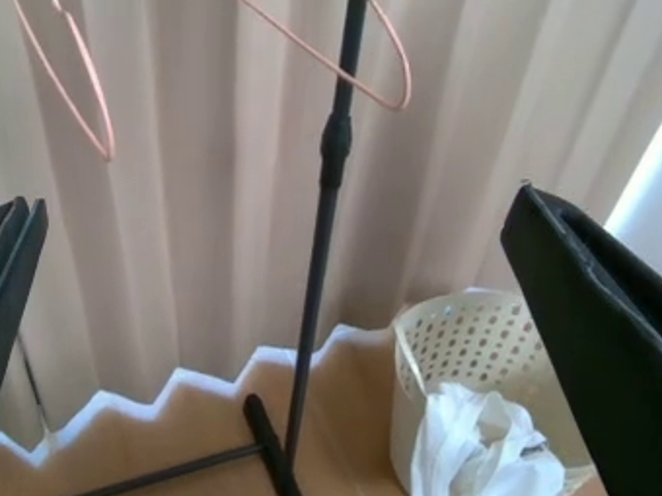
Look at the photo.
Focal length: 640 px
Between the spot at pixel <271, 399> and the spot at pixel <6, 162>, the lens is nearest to the spot at pixel <6, 162>.
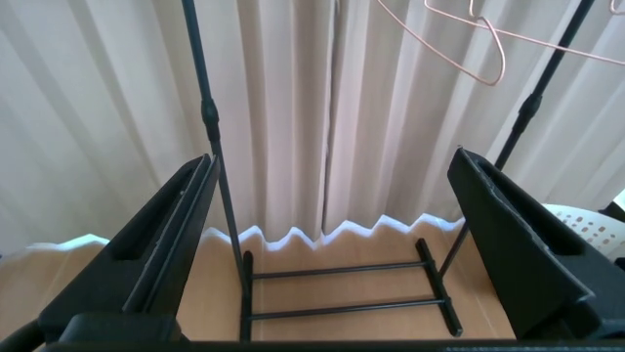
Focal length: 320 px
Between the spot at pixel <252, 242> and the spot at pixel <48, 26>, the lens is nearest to the spot at pixel <48, 26>.
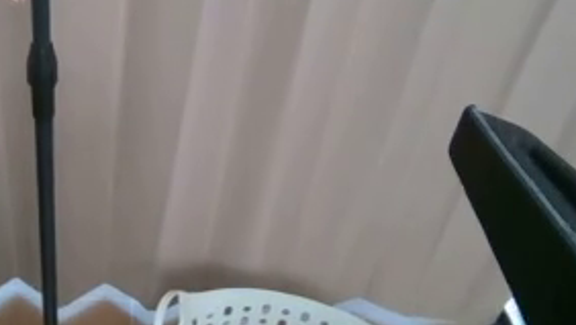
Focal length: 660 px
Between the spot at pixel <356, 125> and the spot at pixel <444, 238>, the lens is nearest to the spot at pixel <356, 125>.
